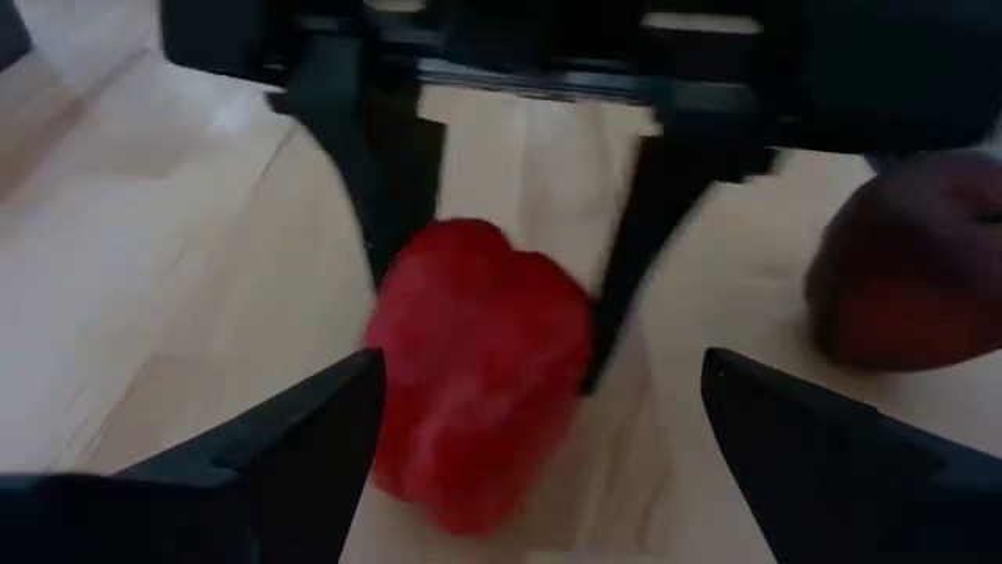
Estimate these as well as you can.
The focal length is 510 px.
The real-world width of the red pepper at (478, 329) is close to 6 centimetres.
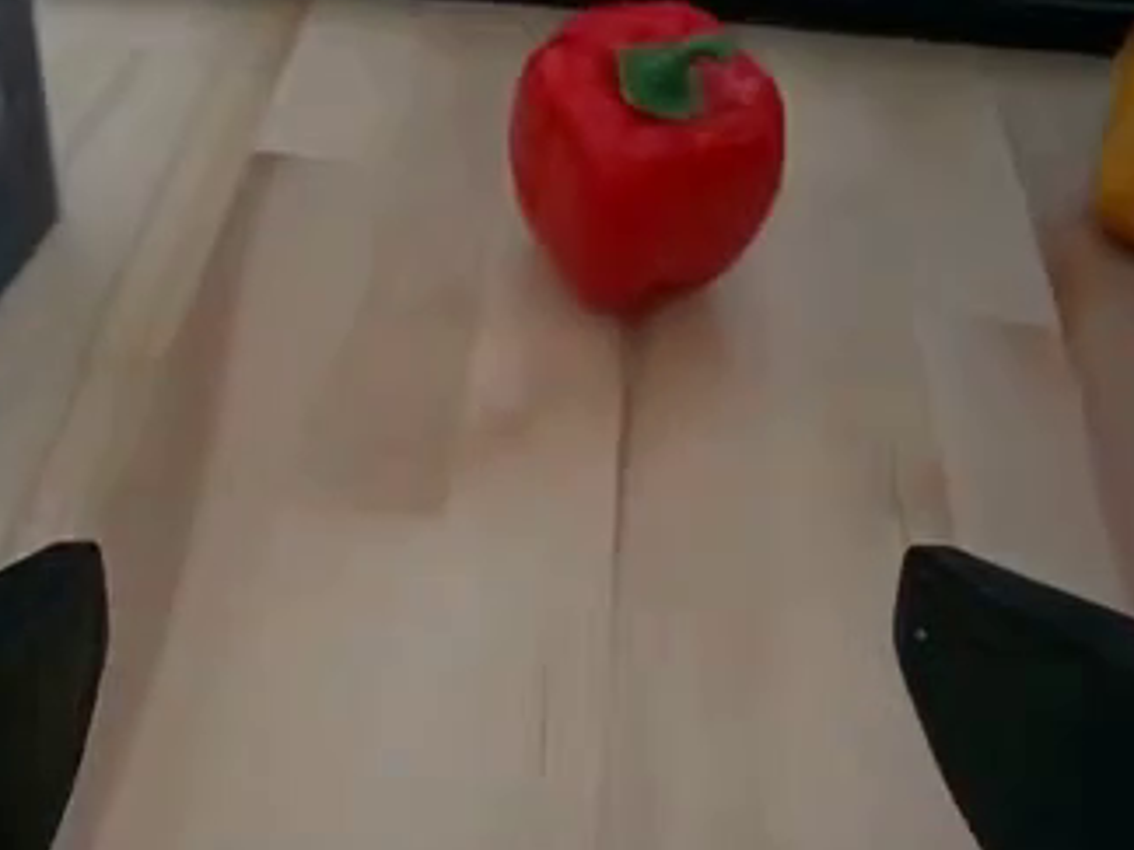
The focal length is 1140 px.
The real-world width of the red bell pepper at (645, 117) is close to 8 centimetres.
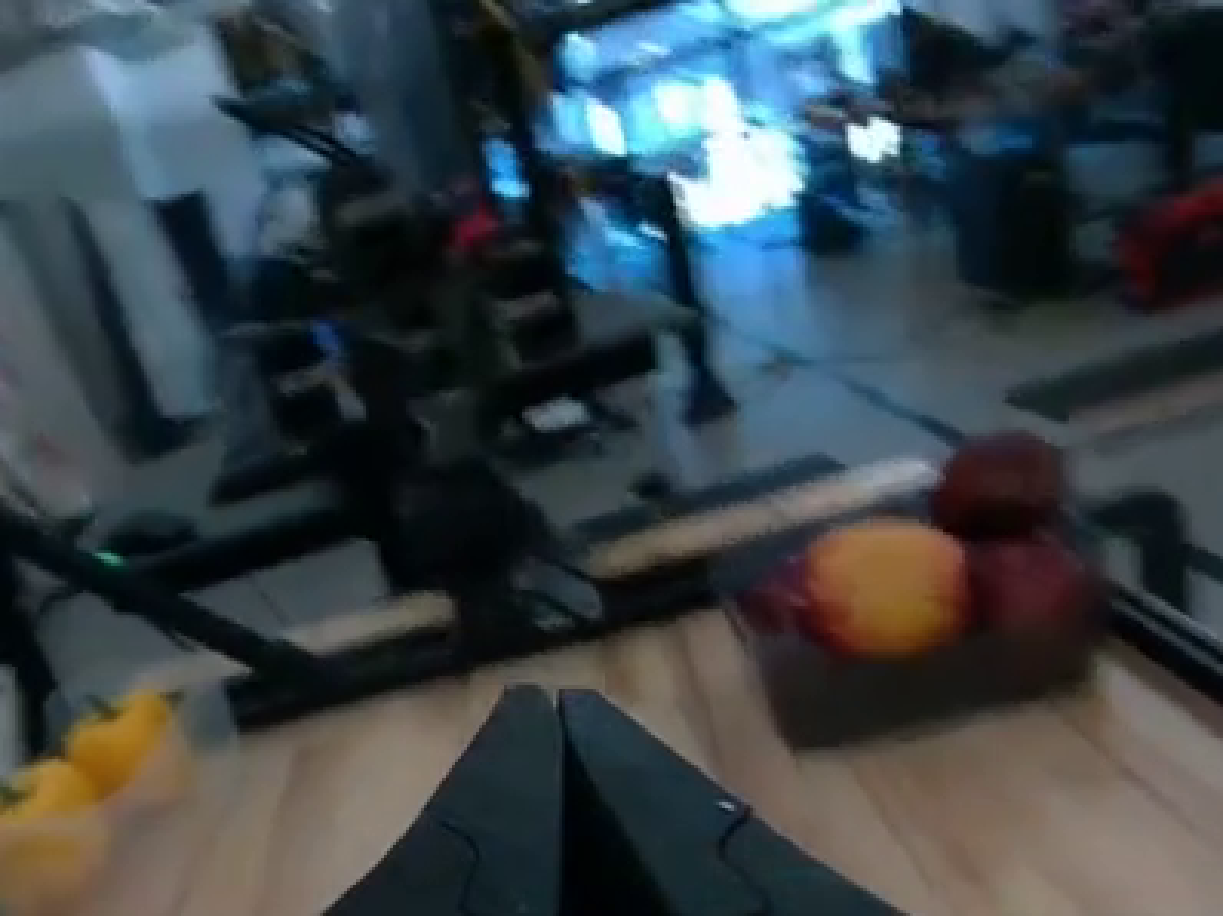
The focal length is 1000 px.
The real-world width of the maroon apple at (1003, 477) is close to 7 centimetres.
